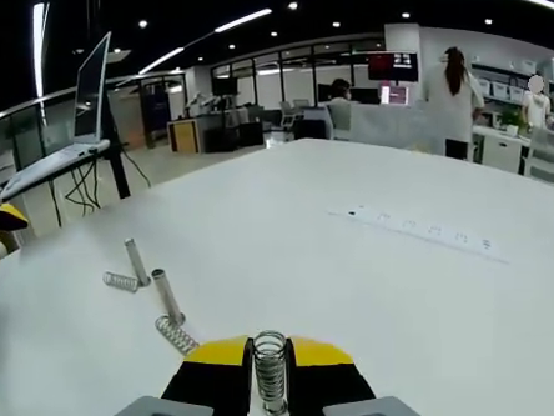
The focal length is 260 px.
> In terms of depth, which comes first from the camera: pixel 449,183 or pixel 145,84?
pixel 449,183
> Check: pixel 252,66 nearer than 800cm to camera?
yes
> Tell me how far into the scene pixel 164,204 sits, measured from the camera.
50.8cm
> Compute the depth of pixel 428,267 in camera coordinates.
26.6cm
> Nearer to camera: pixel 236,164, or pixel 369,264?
pixel 369,264
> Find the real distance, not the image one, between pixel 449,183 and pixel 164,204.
64.7cm
